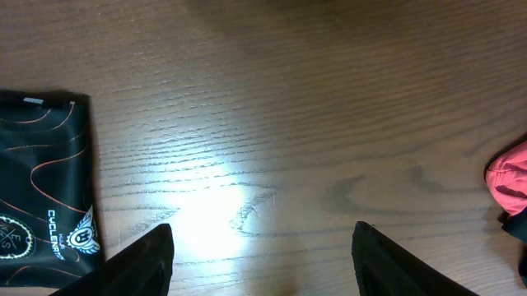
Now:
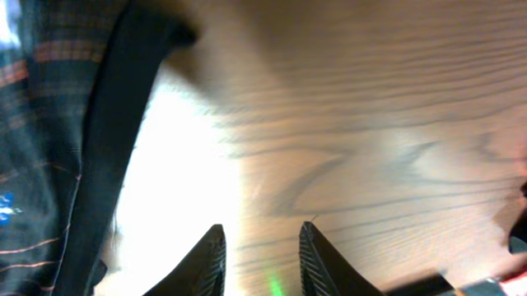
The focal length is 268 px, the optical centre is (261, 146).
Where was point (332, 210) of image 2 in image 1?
[279, 235]
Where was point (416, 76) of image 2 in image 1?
[315, 128]
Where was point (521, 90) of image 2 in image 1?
[434, 128]
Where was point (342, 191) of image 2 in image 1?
[283, 219]
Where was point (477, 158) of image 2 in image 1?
[418, 189]
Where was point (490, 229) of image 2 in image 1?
[485, 266]
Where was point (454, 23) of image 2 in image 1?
[334, 89]
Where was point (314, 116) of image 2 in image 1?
[239, 162]
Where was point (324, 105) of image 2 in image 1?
[243, 154]
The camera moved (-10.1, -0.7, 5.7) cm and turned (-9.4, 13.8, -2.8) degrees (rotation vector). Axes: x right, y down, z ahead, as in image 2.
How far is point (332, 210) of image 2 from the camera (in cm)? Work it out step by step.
Match in image 1: (279, 235)
Lens distortion: small
Corrected for the turn = (279, 235) rotated by (9.4, -13.8, 2.8) degrees = (211, 188)
Shift in x = 211 − 332 = -121 px
Pixels from centre = 211 − 261 = -50 px
Depth = (focal length × move right − pixels from centre × move ahead) ÷ shift = (268 × (-10.1) − (-50) × 5.7) ÷ (-121) = (-2706.8 − (-285)) ÷ (-121) = -2421.8 ÷ (-121) = 20.0 cm
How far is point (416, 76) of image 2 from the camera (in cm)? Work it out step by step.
Match in image 1: (315, 128)
Lens distortion: small
Corrected for the turn = (315, 128) rotated by (9.4, -13.8, 2.8) degrees = (252, 85)
Shift in x = 252 − 416 = -164 px
Pixels from centre = 252 − 261 = -9 px
Depth = (focal length × move right − pixels from centre × move ahead) ÷ shift = (268 × (-10.1) − (-9) × 5.7) ÷ (-164) = (-2706.8 − (-51.3)) ÷ (-164) = -2655.5 ÷ (-164) = 16.2 cm
